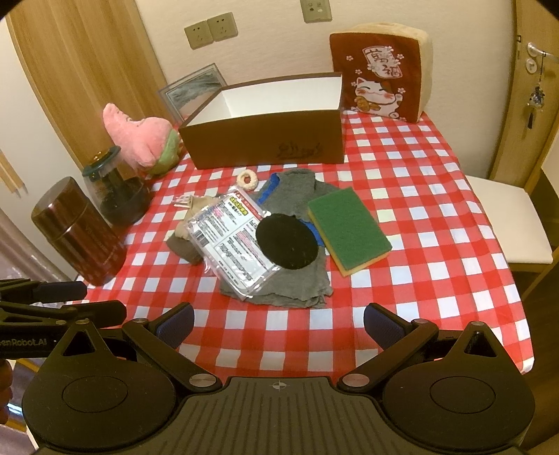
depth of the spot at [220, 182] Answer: 53.2 centimeters, roughly.
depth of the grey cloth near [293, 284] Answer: 32.9 centimeters, roughly.
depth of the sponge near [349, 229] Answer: 32.5 centimeters, roughly.
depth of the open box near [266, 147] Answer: 49.3 centimeters, roughly.
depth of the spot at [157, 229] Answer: 48.5 centimeters, roughly.
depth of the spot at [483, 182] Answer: 77.4 centimeters, roughly.
